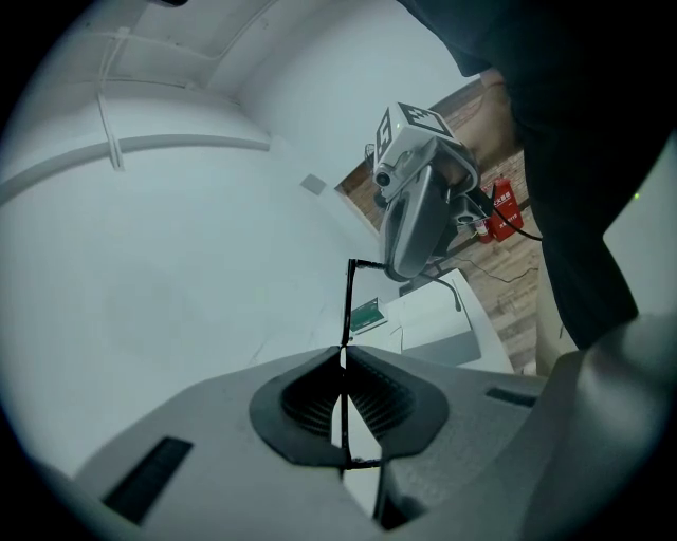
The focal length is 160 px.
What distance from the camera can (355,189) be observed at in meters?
1.568

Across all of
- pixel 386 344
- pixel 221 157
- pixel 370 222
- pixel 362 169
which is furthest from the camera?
pixel 370 222

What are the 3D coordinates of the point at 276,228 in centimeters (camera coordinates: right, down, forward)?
(-34.3, -21.7, 82.0)

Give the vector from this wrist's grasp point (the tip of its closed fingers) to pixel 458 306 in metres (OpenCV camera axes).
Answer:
(0.340, 0.060, 0.289)

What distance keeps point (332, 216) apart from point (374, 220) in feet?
1.579

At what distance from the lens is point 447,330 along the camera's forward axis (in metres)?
0.373

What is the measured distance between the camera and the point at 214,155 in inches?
27.23

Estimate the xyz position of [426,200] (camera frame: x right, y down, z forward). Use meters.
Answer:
(0.077, -0.061, 0.125)

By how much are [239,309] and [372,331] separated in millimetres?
493

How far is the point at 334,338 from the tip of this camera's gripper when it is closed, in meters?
0.669

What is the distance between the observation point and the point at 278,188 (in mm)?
1046

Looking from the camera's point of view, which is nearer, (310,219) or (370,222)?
(310,219)

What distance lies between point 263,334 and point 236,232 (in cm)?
43.8

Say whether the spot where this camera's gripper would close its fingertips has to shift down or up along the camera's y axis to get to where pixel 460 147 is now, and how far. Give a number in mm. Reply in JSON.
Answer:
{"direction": "up", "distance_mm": 174}

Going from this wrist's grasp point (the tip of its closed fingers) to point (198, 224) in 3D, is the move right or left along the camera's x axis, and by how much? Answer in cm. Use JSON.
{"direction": "left", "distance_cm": 55.1}

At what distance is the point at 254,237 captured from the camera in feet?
2.215

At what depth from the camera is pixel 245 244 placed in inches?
24.41

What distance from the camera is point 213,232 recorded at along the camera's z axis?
1.708 ft

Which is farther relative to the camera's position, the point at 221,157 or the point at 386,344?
the point at 221,157

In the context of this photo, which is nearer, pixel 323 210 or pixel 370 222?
pixel 323 210

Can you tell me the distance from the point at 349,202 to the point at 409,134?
5.174 ft

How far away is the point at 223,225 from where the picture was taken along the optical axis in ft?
1.886

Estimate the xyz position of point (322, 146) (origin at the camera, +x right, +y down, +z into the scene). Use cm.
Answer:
(-16.6, -115.1, 128.0)

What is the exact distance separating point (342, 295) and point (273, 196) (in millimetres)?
781

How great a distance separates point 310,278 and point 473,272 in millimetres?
1626

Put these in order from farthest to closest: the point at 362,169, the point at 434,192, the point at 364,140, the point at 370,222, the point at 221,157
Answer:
the point at 370,222 > the point at 362,169 > the point at 364,140 > the point at 221,157 > the point at 434,192

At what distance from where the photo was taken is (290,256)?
79.4 centimetres
